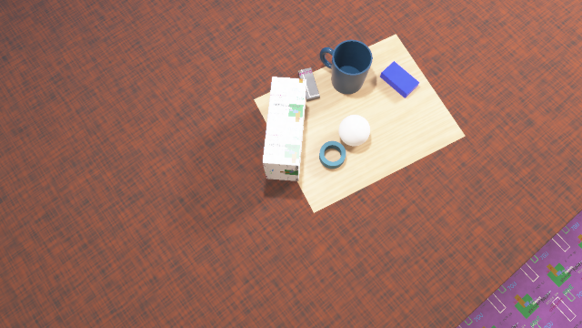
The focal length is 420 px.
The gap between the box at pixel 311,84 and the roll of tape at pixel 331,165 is 9.6 cm.
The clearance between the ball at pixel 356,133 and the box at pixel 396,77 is 10.1 cm.
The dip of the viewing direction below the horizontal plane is 72°.
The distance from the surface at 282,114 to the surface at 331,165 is 13.3 cm.
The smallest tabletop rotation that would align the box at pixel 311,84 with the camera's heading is 12°.
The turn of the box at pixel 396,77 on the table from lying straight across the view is 46°.
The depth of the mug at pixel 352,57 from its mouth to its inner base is 7.9 cm.
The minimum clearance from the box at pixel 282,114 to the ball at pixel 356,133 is 6.6 cm.
